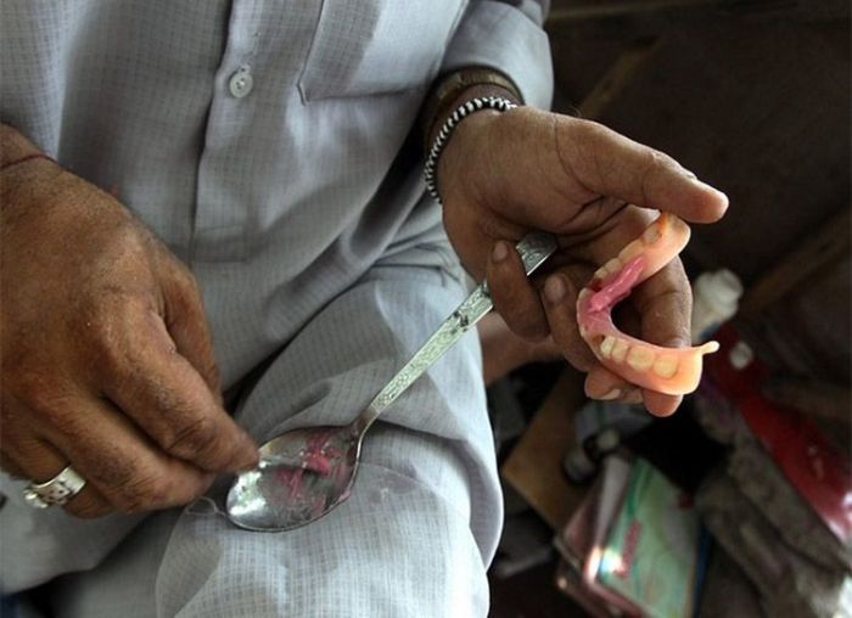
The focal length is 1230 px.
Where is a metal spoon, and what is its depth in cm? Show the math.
Position in the image: (335, 451)
Endpoints: (242, 527), (551, 237)
Span in the image = sqrt((551 - 242)^2 + (527 - 237)^2) = 424 px
Real span: about 17.5 cm
Distance = focal length * real span / span in the image = 1230 * 17.5 / 424 = 50.8 cm
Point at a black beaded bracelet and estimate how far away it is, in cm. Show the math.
Position in the image: (449, 129)
Endpoints: (424, 178), (489, 96)
Span in the image = sqrt((489 - 424)^2 + (178 - 96)^2) = 105 px
Real span: about 4.5 cm
Distance = focal length * real span / span in the image = 1230 * 4.5 / 105 = 52.7 cm
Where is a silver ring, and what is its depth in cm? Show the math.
Position in the image: (54, 489)
Endpoints: (27, 500), (83, 478)
Span in the image = sqrt((83 - 27)^2 + (500 - 478)^2) = 60 px
Real span: about 2.3 cm
Distance = focal length * real span / span in the image = 1230 * 2.3 / 60 = 47.1 cm
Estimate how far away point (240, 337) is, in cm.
54.8
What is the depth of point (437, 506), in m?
0.49
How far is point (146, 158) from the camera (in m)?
0.51
